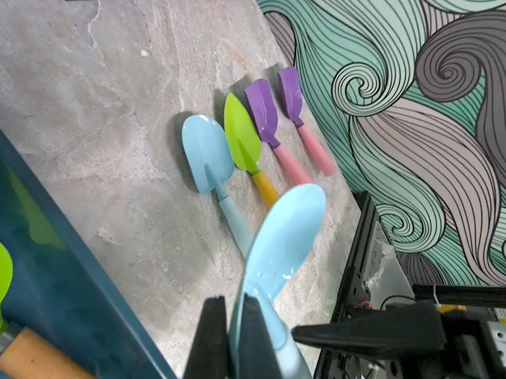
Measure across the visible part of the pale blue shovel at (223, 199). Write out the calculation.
Actual span ≈ 15.9 cm
Edges: (196, 114), (238, 247)
Span in the image = sqrt((238 - 196)^2 + (247 - 114)^2) = 139 px
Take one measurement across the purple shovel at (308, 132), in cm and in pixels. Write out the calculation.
Actual span ≈ 19.9 cm
Edges: (282, 69), (326, 175)
Span in the image = sqrt((326 - 282)^2 + (175 - 69)^2) = 115 px
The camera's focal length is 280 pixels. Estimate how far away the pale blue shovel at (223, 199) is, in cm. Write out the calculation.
Distance = focal length * actual span / span in the image = 280 * 15.9 / 139 = 32.0 cm
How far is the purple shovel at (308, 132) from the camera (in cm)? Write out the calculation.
Distance = focal length * actual span / span in the image = 280 * 19.9 / 115 = 48.5 cm
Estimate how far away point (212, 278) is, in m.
0.30
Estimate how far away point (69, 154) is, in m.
0.23
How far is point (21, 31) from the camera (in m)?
0.23
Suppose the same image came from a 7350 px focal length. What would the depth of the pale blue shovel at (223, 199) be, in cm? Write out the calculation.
Distance = focal length * actual span / span in the image = 7350 * 15.9 / 139 = 840.8 cm
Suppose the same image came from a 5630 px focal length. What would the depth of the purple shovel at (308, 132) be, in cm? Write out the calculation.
Distance = focal length * actual span / span in the image = 5630 * 19.9 / 115 = 974.2 cm
